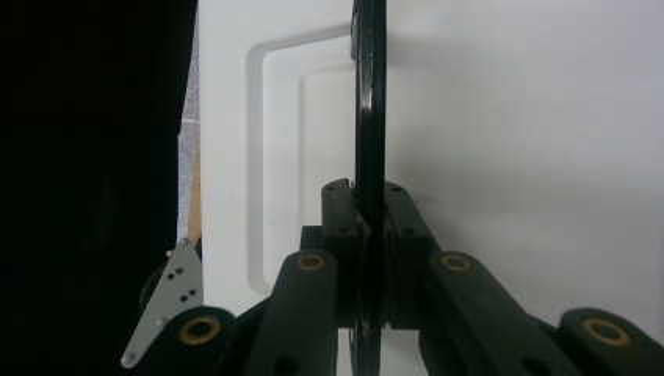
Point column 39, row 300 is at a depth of 0.936 metres.
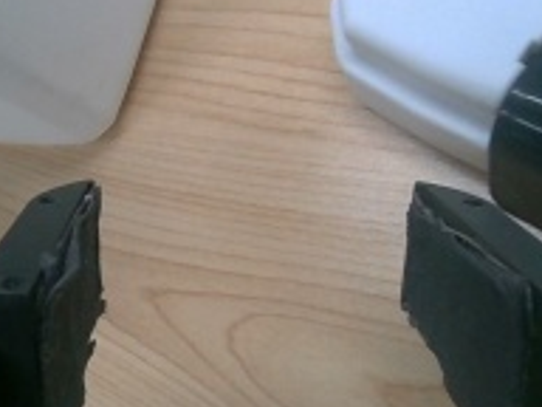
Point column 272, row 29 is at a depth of 0.188 metres.
